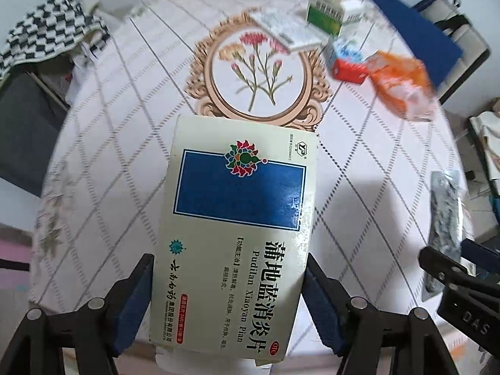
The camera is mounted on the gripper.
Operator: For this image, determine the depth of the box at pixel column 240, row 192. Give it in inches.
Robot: 4.5 inches
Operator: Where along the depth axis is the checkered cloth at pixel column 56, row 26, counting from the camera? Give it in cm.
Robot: 59.8 centimetres
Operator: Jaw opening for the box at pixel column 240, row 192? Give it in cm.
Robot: 7.7 centimetres
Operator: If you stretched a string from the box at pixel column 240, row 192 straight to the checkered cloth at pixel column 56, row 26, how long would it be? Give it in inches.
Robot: 43.3 inches
